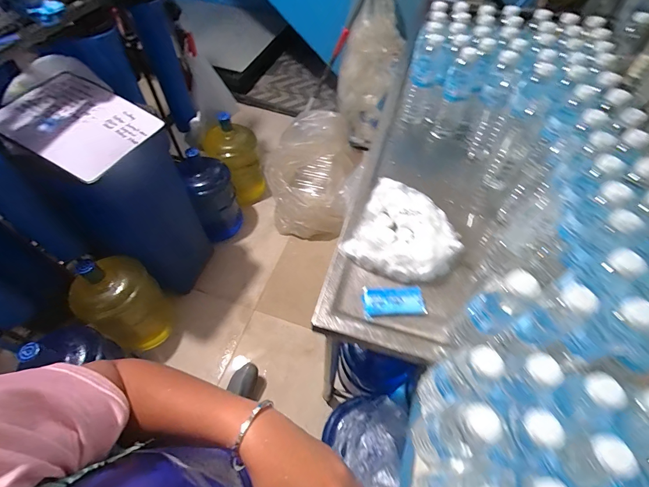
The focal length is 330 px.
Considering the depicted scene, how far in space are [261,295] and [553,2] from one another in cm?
167.9

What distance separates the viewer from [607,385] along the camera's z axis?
364 millimetres

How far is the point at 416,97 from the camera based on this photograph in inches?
34.18

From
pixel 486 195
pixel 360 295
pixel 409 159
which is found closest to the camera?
pixel 360 295

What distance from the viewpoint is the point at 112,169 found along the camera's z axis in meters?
1.02

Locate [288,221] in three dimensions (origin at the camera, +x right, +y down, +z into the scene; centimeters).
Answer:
(-18.5, -11.2, 170.3)

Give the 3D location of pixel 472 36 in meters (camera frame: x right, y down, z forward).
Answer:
(0.360, -0.500, 0.804)

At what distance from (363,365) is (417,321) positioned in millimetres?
545

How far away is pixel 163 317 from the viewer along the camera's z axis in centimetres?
136.5

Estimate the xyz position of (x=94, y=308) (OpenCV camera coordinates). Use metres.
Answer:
(-0.807, 0.228, 1.164)

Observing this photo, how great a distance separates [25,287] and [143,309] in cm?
36.7

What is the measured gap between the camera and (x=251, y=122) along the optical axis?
7.782ft

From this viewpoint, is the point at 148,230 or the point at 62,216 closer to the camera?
the point at 62,216

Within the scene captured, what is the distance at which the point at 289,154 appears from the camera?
169.8 centimetres

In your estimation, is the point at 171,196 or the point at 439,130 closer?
the point at 439,130

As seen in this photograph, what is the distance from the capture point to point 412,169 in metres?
1.00

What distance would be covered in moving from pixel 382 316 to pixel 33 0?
44.37 inches

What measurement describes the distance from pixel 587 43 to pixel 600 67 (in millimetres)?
76

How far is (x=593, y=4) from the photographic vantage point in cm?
107.5

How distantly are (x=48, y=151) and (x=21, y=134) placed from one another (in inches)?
5.06

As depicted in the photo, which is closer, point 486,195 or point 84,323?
point 486,195

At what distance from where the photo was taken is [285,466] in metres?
0.27

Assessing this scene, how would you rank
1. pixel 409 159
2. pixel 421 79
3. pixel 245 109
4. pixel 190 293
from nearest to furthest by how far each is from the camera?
pixel 421 79 → pixel 409 159 → pixel 190 293 → pixel 245 109
